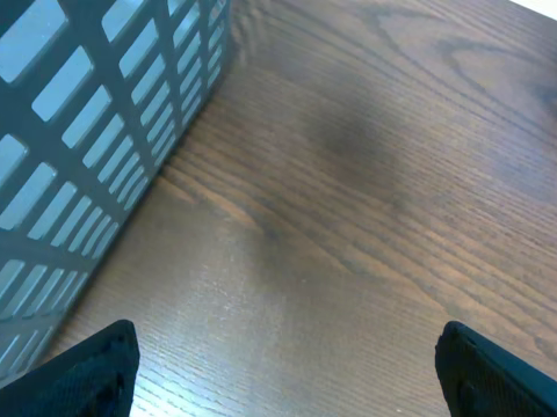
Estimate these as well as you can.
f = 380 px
(1) depth from camera for the point at <268, 320>
A) 58 cm B) 7 cm C) 29 cm D) 14 cm
Solution: C
(2) Guess how far the point at <472, 176> is from the lens.
A) 11 cm B) 6 cm C) 34 cm D) 19 cm
Solution: C
(3) How much distance separates the camera from the point at <468, 401>?
A) 8 cm B) 4 cm
Solution: A
(4) depth of the point at <222, 134>
A) 17 cm B) 33 cm
Solution: B
(5) Estimate how far the point at <222, 134> lies from the point at <468, 401> in the physical scene.
A) 15 cm B) 4 cm C) 28 cm D) 8 cm
Solution: C
